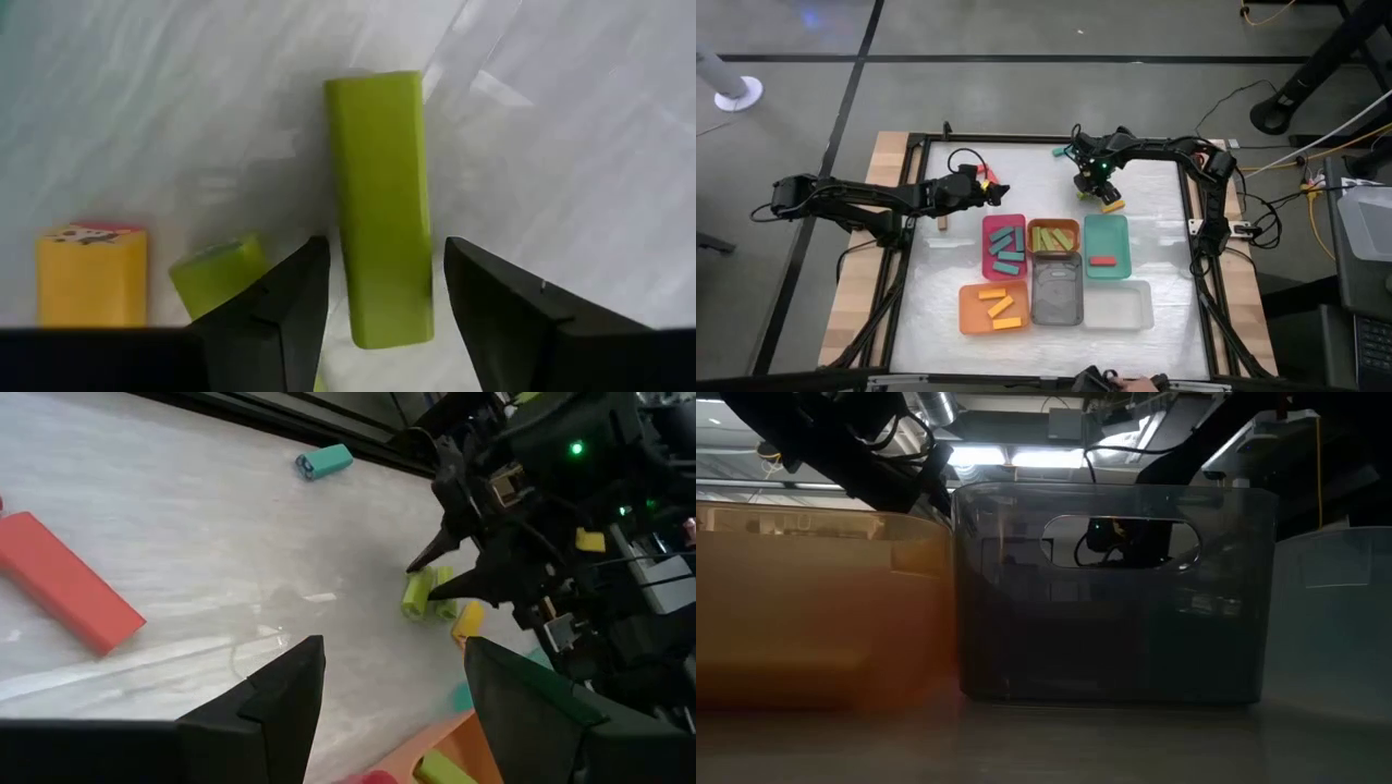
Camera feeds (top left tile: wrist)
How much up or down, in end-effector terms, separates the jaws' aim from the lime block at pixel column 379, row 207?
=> Up: 20 millimeters
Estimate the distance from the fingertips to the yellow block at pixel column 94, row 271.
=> 82 millimeters
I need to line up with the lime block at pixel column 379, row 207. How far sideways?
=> Left: 2 millimeters
